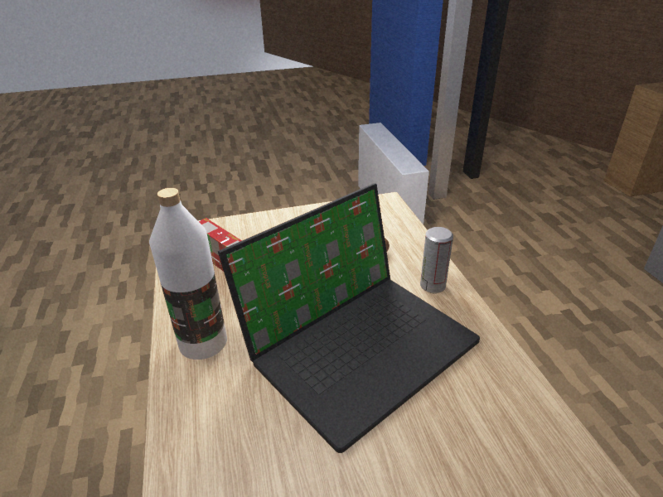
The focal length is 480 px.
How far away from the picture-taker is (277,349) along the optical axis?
860mm

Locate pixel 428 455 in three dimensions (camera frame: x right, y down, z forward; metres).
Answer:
(0.141, 0.299, 0.701)

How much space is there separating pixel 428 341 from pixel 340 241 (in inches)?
9.59

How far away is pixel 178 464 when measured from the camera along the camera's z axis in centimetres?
69.7

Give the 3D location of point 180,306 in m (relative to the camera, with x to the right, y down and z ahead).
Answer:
(-0.246, 0.094, 0.789)

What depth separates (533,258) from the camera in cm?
228.5

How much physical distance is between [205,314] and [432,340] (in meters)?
0.401

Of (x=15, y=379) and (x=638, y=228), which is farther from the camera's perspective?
(x=638, y=228)

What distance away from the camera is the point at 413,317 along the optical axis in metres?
0.922

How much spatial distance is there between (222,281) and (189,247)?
0.318m

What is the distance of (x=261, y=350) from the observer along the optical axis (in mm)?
846

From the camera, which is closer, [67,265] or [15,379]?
[15,379]

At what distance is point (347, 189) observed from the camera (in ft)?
9.474

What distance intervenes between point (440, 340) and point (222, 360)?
1.283 ft

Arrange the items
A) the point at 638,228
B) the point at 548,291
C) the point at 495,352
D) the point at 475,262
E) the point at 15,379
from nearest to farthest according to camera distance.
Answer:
the point at 495,352
the point at 15,379
the point at 548,291
the point at 475,262
the point at 638,228

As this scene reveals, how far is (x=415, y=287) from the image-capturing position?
101.6cm

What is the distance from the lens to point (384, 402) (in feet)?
2.503

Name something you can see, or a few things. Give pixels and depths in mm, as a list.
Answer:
- laptop (337,318): 924 mm
- bottle (187,278): 760 mm
- can (436,259): 944 mm
